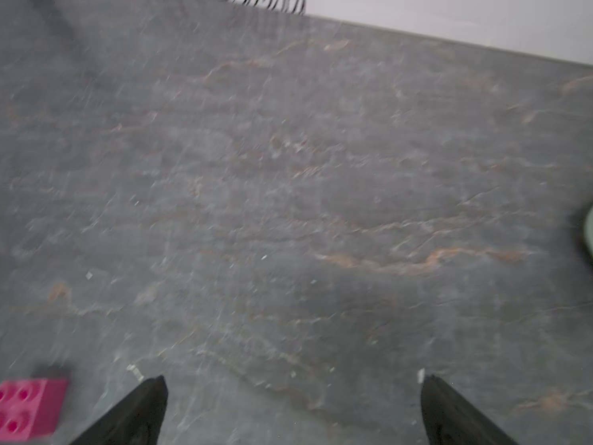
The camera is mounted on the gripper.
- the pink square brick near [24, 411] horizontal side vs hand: Left.
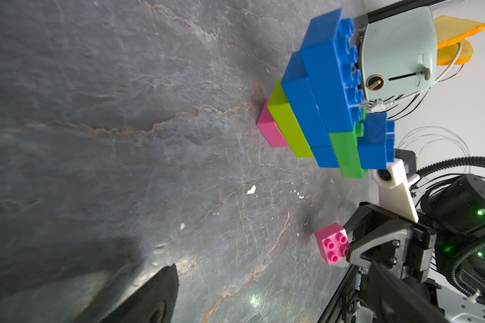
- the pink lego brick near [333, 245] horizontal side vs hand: Right.
